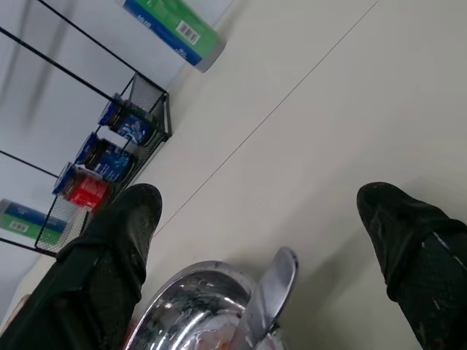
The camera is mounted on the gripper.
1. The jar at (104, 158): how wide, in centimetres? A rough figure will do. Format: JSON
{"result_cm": 5}
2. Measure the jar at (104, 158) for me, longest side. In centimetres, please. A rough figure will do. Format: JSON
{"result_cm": 8}
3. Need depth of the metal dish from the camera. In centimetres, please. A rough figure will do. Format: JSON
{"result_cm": 17}
